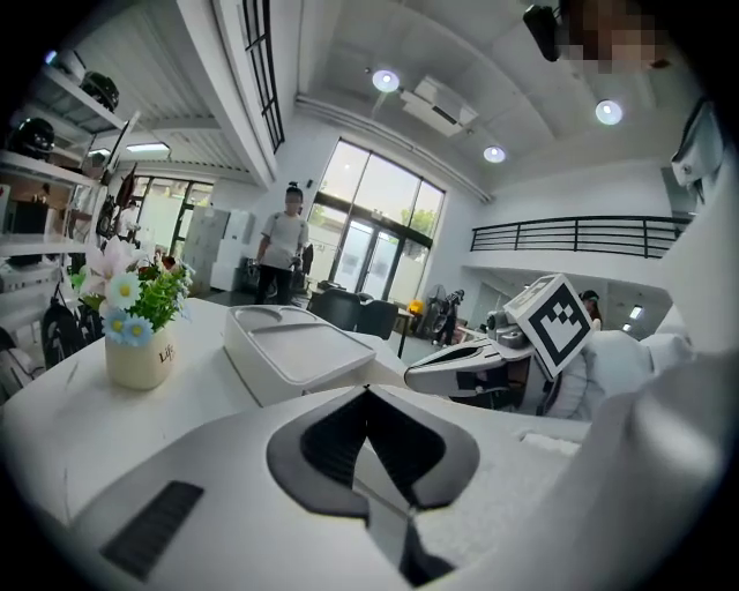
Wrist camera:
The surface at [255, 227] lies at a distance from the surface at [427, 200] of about 15.2ft.
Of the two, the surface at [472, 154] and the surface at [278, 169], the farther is the surface at [472, 154].
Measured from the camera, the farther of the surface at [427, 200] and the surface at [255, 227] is the surface at [427, 200].
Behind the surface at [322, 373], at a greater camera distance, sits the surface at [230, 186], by 8.9ft.
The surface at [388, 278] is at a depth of 15.4ft.
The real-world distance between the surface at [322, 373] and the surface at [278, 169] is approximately 15.4ft.
